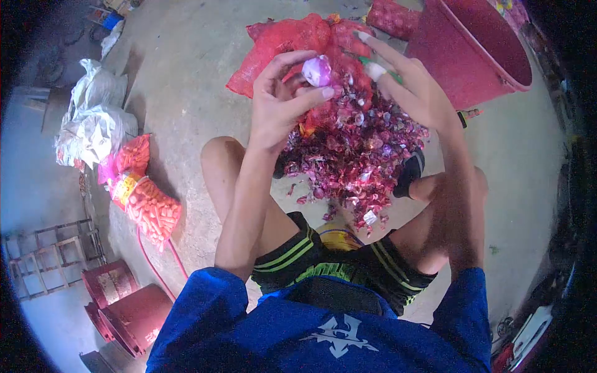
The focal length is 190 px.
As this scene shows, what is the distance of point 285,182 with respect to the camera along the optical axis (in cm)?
83.0

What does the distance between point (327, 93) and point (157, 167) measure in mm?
1527

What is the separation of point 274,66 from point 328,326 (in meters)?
0.380

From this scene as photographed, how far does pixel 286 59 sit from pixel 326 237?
54.7 cm

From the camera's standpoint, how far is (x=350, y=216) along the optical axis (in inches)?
31.03

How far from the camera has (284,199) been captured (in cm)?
84.9

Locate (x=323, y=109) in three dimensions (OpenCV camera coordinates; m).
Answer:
(0.111, -0.270, 0.629)

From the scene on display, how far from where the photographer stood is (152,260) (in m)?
1.110

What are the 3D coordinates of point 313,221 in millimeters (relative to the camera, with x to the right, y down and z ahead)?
(94, 149, 821)

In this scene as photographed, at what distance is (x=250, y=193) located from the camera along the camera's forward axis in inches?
10.90

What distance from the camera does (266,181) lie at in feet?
0.946

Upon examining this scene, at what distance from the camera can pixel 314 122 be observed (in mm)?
670

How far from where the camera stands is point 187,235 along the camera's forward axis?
98.0cm

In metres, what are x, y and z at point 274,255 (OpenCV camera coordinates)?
(-0.036, 0.141, 0.379)

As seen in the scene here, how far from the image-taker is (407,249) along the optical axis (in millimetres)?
335

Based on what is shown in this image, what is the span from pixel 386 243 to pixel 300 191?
1.562 feet
